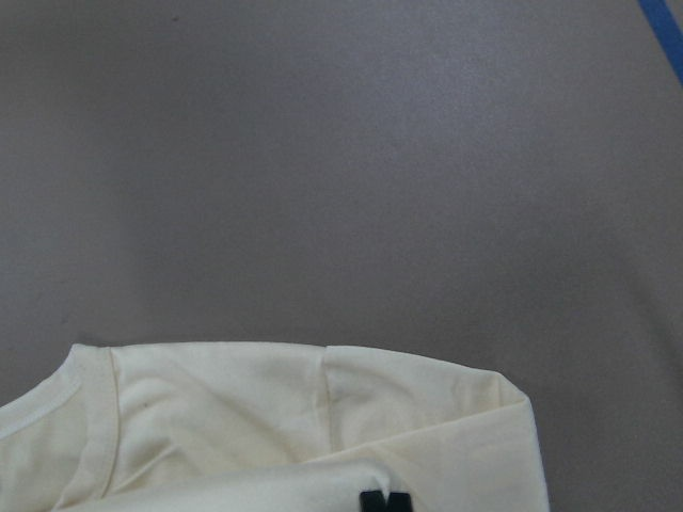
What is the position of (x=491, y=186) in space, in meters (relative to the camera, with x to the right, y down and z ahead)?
(0.068, -0.031, 0.225)

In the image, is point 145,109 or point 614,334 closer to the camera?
point 614,334

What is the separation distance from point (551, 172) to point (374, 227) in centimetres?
8.3

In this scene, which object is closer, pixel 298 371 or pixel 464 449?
pixel 464 449

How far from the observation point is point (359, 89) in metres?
0.244

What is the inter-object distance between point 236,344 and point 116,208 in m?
0.102

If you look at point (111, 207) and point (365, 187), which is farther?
point (111, 207)

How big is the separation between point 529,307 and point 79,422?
229mm

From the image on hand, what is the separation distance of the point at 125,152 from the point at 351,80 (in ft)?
0.424

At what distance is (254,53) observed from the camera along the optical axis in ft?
0.853

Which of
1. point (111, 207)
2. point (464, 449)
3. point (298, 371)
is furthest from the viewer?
point (111, 207)

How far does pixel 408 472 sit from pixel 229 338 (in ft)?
0.338

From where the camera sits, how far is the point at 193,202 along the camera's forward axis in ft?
0.843

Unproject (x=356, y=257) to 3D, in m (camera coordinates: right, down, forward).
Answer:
(0.007, 0.002, 0.234)

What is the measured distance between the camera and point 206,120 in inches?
10.28

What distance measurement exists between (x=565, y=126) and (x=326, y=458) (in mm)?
181

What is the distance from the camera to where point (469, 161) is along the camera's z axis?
228 millimetres

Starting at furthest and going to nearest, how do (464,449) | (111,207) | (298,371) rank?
(111,207)
(298,371)
(464,449)

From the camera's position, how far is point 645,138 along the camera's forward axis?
21.4cm

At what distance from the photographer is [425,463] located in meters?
0.206

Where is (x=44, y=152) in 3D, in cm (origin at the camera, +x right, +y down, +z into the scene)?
(-17.1, -5.9, 28.1)

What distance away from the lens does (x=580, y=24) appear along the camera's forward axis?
22.5 cm

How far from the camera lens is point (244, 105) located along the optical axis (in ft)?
0.844
